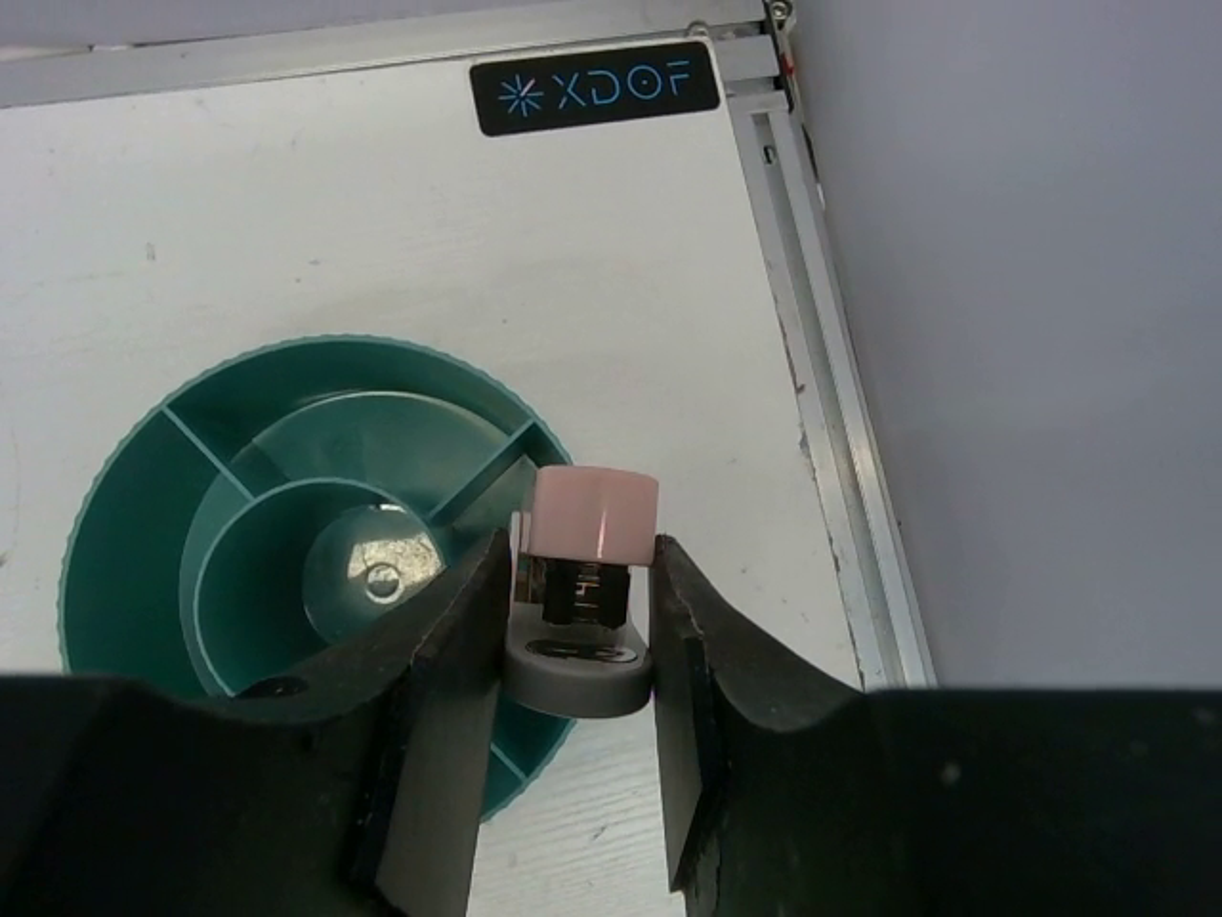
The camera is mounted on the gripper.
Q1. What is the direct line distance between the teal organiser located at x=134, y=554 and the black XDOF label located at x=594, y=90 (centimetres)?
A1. about 26.5 centimetres

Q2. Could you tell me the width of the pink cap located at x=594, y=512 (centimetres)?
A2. about 2.4 centimetres

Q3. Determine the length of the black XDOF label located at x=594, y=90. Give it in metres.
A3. about 0.111 metres

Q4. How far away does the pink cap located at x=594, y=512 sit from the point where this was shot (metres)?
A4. about 0.134 metres

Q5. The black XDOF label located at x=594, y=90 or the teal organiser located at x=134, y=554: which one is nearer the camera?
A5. the teal organiser

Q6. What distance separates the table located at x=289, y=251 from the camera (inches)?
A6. about 12.2 inches

